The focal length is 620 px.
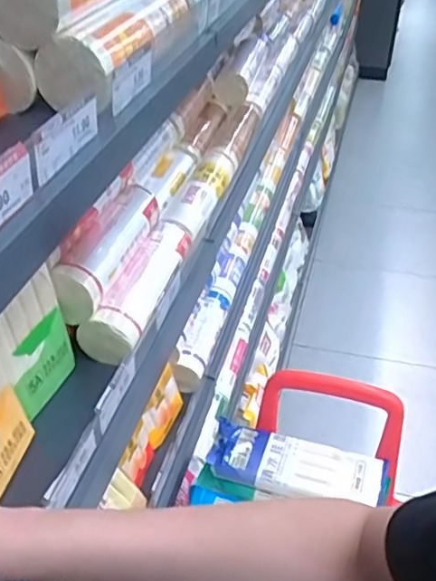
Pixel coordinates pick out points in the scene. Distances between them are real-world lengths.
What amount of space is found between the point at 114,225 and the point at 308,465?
0.49m

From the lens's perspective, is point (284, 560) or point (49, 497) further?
point (49, 497)

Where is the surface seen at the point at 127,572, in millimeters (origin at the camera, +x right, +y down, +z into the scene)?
(-57, 177, 376)

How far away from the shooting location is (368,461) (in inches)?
38.86

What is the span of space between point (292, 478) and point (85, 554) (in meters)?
0.63

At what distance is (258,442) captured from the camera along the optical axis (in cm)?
102.1

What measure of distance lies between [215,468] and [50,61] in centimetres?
65.6

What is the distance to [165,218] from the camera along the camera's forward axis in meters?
0.91

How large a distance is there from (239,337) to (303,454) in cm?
72.6

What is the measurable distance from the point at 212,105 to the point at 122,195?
535mm

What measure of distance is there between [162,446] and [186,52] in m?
0.61

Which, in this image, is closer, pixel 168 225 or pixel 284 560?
pixel 284 560

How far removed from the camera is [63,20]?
54.5cm

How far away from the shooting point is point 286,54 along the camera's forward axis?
1.67 meters

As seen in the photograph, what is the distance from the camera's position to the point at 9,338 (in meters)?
0.64

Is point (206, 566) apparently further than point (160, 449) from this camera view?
No

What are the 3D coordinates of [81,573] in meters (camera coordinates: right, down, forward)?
(-0.084, 0.174, 0.369)

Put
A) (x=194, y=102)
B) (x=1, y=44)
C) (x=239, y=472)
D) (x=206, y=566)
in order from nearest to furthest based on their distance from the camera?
(x=206, y=566), (x=1, y=44), (x=239, y=472), (x=194, y=102)

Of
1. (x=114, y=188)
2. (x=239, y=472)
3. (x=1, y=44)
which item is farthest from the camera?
(x=239, y=472)

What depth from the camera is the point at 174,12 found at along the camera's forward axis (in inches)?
27.79

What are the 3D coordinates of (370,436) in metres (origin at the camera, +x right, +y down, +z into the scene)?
(0.452, 0.433, 1.805)

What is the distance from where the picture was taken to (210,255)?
3.484ft

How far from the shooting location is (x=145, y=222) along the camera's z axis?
0.86 m
